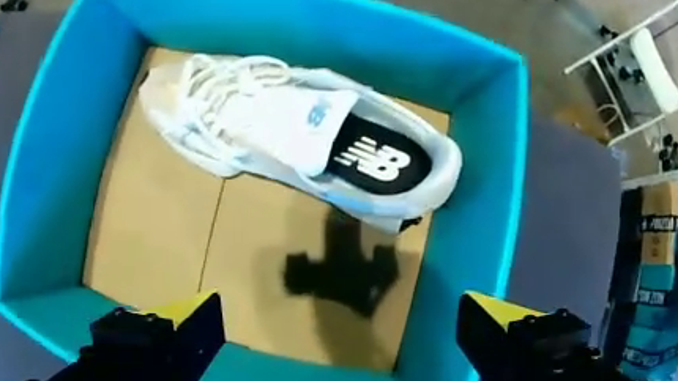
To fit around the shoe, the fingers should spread 0.082 m.
